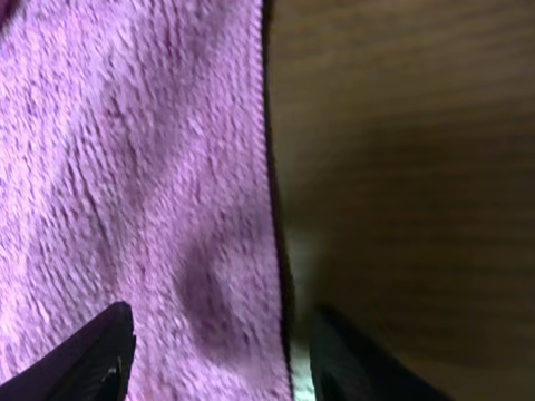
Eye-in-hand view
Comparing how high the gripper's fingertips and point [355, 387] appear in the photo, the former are higher.
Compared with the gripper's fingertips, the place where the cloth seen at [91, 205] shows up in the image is higher.
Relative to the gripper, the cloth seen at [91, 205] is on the left.
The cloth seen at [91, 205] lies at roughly 0.13 m from the camera.
